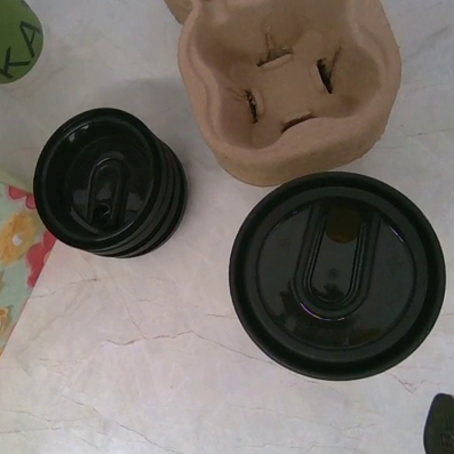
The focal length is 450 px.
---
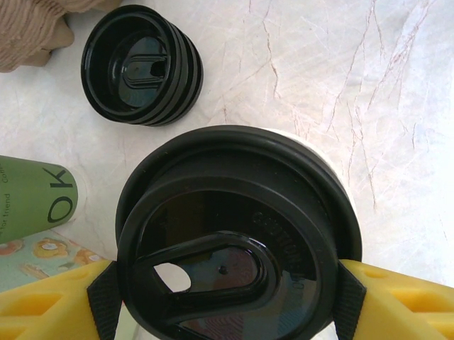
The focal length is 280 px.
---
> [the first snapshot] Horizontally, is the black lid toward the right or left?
right
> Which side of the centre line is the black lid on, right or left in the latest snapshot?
left
